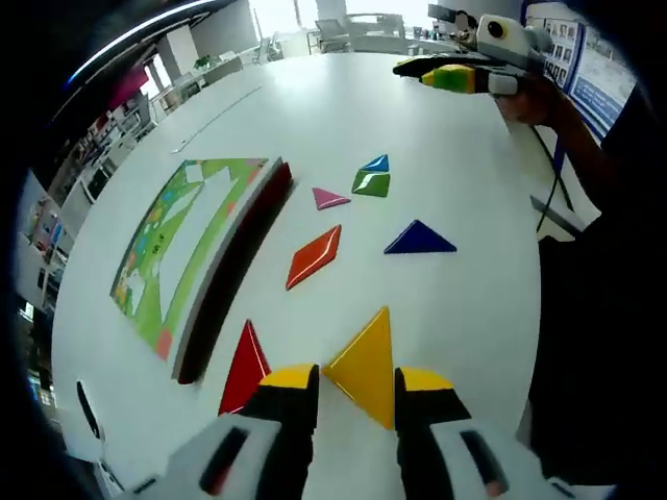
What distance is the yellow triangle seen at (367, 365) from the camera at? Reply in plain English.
The camera depth at the yellow triangle seen at (367, 365) is 128 millimeters.

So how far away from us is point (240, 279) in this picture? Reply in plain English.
The estimated depth of point (240, 279) from the camera is 165 millimeters.

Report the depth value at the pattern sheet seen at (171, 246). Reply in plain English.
Along the camera's viewing axis, the pattern sheet seen at (171, 246) is 158 millimeters out.

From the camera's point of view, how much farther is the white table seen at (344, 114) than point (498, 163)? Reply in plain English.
The depth of the white table seen at (344, 114) exceeds that of point (498, 163) by 58 millimeters.

